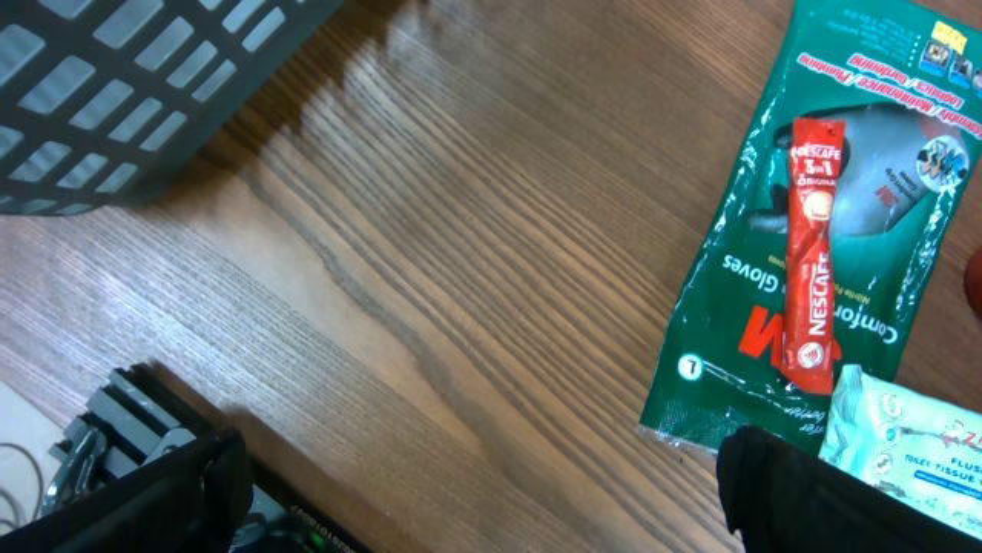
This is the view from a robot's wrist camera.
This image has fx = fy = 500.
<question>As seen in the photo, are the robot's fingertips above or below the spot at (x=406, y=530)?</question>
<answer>In the photo, the robot's fingertips are above the spot at (x=406, y=530).</answer>
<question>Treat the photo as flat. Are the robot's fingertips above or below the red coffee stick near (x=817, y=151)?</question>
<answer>In the photo, the robot's fingertips are below the red coffee stick near (x=817, y=151).</answer>
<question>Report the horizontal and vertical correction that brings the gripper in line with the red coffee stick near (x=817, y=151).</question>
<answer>Go 7.3 in right and 0.5 in up.</answer>
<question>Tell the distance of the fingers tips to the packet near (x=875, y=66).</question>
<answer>The fingertips are 13.1 in from the packet near (x=875, y=66).</answer>
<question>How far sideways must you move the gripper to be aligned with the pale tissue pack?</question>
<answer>Roughly 8.7 in right for the pale tissue pack.</answer>
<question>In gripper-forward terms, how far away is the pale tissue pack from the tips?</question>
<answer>5.1 in.</answer>
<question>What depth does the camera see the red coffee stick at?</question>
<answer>Looks like 11.1 in.</answer>
